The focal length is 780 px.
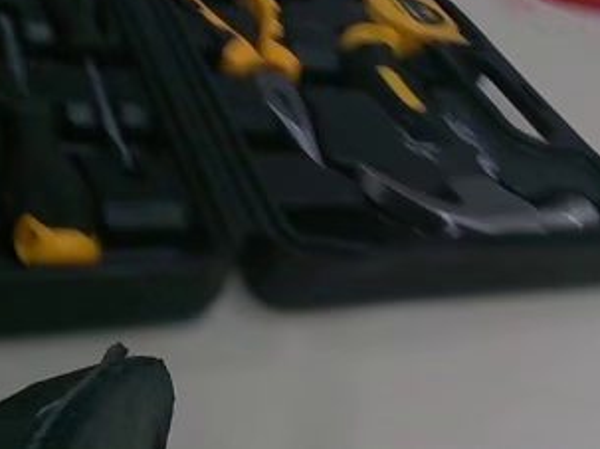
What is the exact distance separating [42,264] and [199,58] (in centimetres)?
13.1

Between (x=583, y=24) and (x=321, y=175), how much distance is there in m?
0.40

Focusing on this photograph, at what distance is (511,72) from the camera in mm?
411

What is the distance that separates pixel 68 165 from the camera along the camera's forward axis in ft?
0.87

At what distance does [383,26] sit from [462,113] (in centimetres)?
7.2

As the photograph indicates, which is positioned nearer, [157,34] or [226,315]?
[226,315]

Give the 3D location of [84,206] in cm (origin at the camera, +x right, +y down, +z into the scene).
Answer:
(-6.6, -0.5, 25.1)

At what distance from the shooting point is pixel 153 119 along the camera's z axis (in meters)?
0.31

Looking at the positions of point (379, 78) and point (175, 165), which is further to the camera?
point (379, 78)

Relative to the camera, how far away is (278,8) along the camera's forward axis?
400mm

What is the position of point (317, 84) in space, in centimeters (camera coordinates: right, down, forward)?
(0.9, -6.5, 37.4)

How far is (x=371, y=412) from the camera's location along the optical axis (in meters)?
0.24

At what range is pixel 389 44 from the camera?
1.314ft

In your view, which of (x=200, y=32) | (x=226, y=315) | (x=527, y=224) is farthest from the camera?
(x=200, y=32)

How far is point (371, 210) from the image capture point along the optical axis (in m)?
0.29

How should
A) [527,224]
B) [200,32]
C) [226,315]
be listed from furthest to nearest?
[200,32]
[527,224]
[226,315]

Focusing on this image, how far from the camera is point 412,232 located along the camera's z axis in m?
0.29

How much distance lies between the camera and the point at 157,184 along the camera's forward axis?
274mm

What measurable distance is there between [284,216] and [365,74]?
4.94 inches

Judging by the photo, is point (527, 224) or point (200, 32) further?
point (200, 32)

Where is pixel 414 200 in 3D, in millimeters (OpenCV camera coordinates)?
(43, -9, 293)

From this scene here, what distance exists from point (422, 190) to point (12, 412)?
0.24 meters

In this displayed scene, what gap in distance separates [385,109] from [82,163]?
135 millimetres
